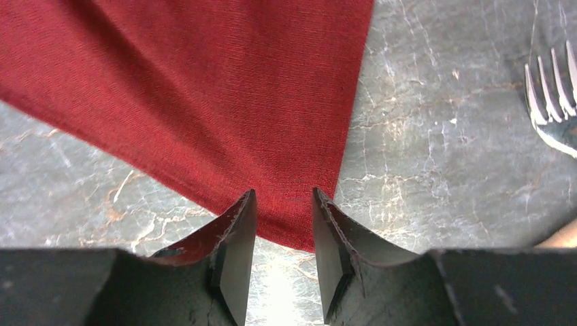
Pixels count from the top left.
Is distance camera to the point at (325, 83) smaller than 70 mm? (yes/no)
No.
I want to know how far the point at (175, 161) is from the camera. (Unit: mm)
The camera is separated from the point at (175, 161) by 194 mm.
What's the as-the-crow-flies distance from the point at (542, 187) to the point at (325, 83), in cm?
A straight line from the point at (542, 187) to the point at (325, 83) would be 13.2 cm long.
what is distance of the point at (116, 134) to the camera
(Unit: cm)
The depth of the point at (116, 134) is 19.5 cm.
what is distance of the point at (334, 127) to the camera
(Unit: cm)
Seen from the camera, the point at (334, 127) lies at a depth of 16.8 cm.
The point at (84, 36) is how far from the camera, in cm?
The camera is separated from the point at (84, 36) by 17.3 cm.
